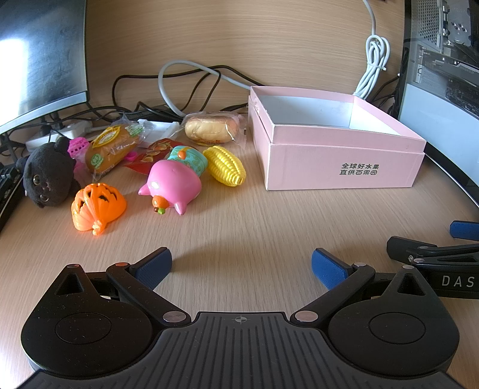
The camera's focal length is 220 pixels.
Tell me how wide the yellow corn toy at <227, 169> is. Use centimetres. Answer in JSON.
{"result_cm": 2.9}

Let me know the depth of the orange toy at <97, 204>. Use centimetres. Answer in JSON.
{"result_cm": 16.3}

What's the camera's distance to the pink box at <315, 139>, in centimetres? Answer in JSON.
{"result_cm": 18.2}

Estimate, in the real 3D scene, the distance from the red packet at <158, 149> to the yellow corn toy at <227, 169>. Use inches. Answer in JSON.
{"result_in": 4.1}

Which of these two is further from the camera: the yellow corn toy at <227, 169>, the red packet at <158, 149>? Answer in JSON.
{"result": "red packet"}

